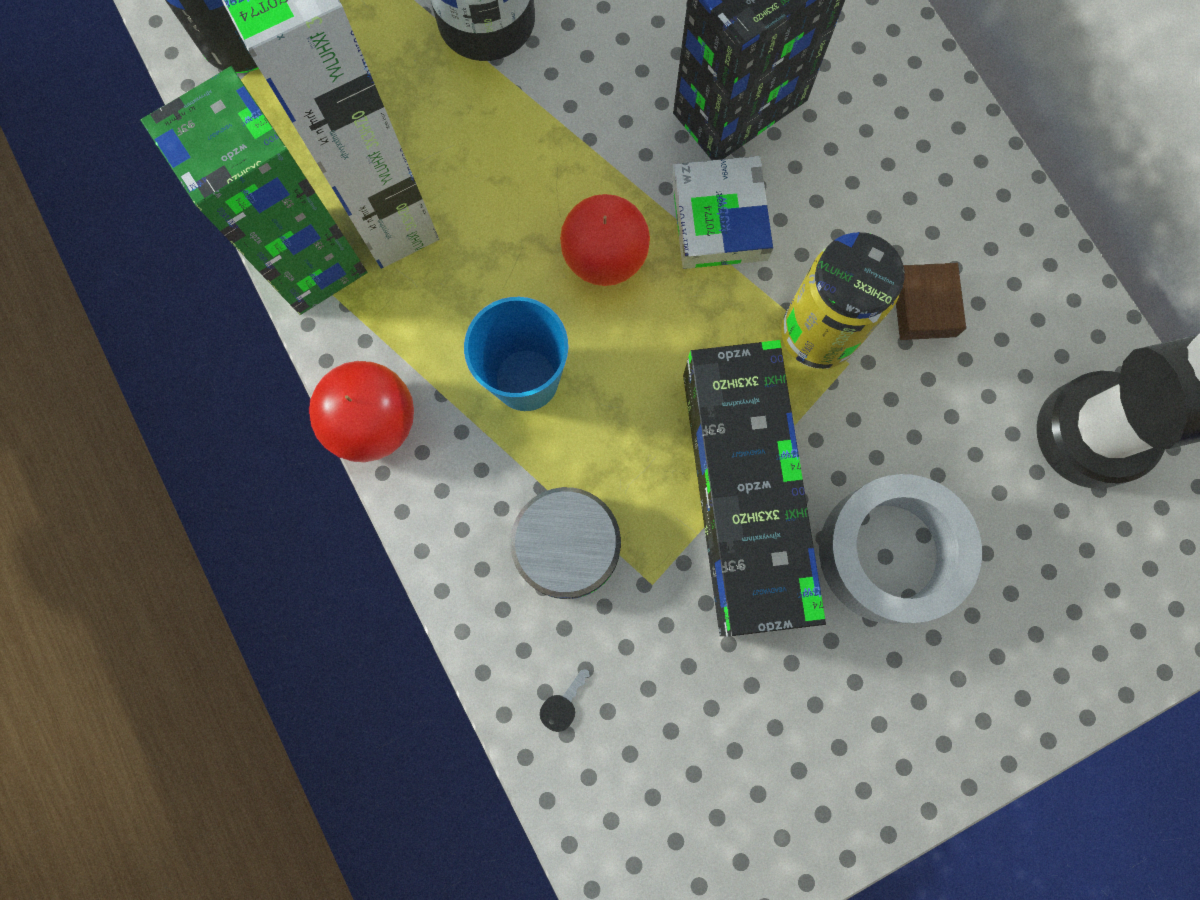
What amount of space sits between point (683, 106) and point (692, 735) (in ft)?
1.69

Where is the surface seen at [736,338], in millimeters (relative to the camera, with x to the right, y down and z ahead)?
(114, -93, 799)

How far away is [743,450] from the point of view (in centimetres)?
70.7

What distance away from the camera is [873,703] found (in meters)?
0.74

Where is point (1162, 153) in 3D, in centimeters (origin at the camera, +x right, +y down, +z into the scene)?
(44.1, -23.3, 75.3)

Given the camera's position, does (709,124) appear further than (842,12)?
No

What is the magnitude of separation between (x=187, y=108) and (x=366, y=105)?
0.383ft

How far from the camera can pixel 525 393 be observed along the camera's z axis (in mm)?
696

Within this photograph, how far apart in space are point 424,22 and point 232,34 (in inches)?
6.49

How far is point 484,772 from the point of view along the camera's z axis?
1308 mm

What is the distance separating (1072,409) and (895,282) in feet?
0.67

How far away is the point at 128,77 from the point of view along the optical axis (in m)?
1.51

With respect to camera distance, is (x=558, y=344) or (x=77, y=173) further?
(x=77, y=173)

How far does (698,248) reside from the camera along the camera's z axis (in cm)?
78.4

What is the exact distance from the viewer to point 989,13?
0.86m

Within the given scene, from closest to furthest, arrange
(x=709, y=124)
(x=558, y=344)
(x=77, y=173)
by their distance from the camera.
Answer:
(x=558, y=344), (x=709, y=124), (x=77, y=173)

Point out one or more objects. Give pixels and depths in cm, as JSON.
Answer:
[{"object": "key", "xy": [562, 706], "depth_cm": 73.9}, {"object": "box", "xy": [751, 490], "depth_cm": 70.2}]

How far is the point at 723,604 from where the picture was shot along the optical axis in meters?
0.70
